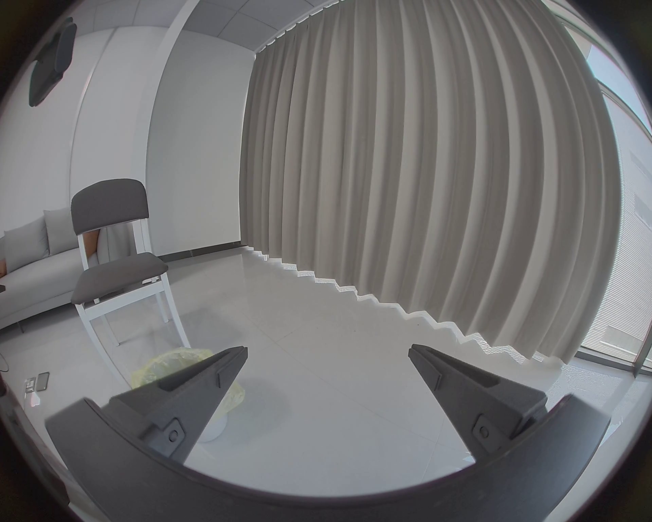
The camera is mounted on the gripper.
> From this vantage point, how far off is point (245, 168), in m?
2.03 m
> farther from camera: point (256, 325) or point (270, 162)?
point (270, 162)
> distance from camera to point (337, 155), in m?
1.22 m
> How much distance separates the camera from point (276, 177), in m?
1.63 m
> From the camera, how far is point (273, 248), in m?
1.88 m
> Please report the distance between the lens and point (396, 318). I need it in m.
1.07 m
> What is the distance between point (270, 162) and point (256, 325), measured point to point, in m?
1.60 m
